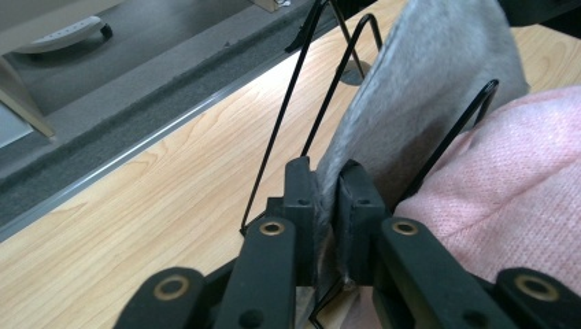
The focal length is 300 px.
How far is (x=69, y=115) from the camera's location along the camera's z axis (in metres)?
1.191

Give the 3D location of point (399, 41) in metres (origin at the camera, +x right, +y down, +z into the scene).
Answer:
(0.034, -0.038, 0.093)

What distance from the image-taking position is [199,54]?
135.5cm

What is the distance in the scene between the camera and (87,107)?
1211 mm

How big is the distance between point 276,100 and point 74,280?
0.876ft

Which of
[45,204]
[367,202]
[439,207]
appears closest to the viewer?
[367,202]

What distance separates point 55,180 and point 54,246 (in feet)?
3.161

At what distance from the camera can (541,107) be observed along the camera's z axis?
0.347 feet

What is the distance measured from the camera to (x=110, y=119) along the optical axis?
3.823ft

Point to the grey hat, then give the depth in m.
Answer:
[424, 88], 0.114 m

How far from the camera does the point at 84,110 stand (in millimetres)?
1202

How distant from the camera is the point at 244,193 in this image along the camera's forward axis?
0.957 feet

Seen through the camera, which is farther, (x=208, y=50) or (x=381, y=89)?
(x=208, y=50)

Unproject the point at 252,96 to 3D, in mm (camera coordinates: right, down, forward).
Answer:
(-45, -83, 366)

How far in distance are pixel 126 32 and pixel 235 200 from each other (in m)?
1.581

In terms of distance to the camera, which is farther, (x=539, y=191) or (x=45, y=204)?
(x=45, y=204)

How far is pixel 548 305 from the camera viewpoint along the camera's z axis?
50 millimetres
